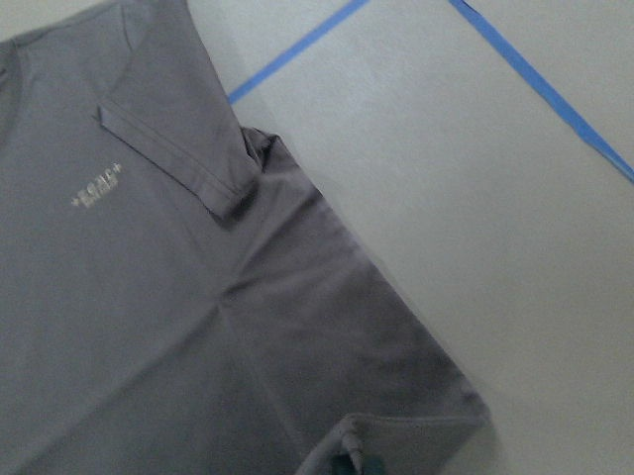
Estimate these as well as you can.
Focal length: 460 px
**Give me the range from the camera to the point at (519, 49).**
32.1 centimetres

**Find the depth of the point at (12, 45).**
45.1 centimetres

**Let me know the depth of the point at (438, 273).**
30.2 centimetres

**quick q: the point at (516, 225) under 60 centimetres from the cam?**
yes

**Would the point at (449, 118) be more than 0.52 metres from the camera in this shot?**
no

